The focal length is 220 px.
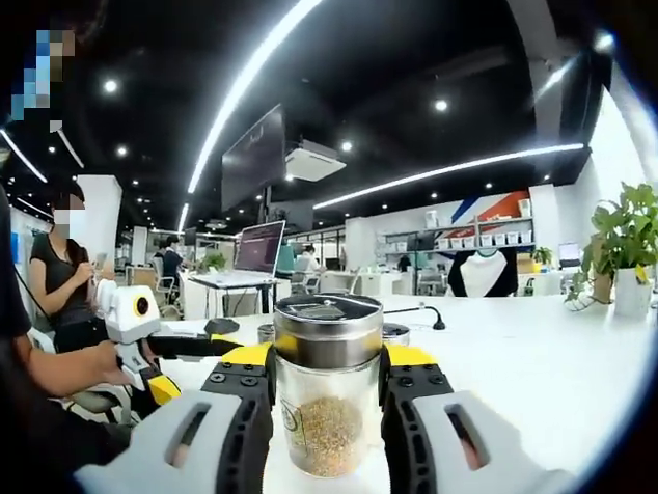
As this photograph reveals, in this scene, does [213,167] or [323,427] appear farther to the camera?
[213,167]

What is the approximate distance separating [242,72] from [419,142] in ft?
9.67

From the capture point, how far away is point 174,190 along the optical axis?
436.1 centimetres

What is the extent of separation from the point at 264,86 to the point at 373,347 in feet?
9.64

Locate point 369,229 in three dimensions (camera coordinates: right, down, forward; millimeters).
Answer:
(1114, -466, 5888)

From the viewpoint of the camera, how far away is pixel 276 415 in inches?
7.56

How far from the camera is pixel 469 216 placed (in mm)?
4427

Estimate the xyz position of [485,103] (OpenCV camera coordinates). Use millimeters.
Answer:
(2110, -1937, 1895)

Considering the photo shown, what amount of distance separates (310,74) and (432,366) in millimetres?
2760

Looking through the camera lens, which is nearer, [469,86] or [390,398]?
[390,398]

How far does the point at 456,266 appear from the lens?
116.2cm

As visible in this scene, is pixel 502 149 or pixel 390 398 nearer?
pixel 390 398

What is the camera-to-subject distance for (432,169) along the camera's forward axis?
139.48 inches

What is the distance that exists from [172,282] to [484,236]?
6.03m

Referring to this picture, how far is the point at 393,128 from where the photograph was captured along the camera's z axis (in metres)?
2.91

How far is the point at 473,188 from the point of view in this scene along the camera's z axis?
14.396 feet

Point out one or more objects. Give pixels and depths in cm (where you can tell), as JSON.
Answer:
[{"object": "seasoning bottle", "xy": [328, 388], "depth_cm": 8.1}, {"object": "white table", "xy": [538, 361]}]

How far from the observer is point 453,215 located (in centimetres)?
478.6
